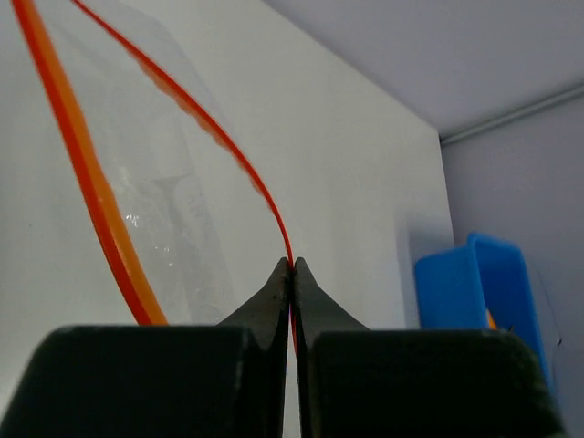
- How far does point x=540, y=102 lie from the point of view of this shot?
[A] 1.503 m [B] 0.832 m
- B
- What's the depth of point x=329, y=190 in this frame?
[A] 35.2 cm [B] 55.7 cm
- B
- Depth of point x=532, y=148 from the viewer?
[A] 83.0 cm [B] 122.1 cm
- A
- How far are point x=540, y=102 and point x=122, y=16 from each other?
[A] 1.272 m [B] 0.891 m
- B
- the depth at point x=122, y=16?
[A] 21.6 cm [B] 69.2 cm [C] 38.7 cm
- C
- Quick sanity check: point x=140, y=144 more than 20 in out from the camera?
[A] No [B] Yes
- A
